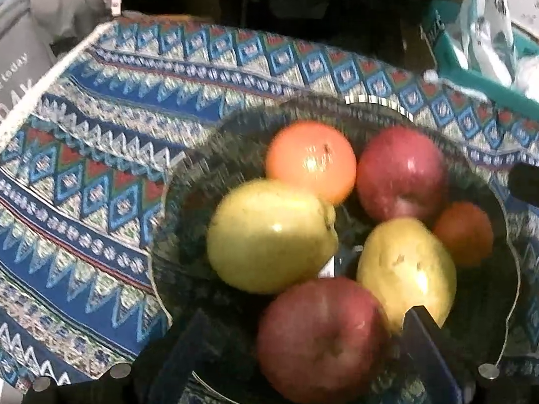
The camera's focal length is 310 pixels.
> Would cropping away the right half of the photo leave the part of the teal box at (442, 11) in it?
no
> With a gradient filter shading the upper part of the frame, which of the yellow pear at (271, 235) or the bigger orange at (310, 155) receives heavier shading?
the bigger orange
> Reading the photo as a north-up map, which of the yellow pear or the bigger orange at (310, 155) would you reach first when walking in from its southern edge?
the yellow pear
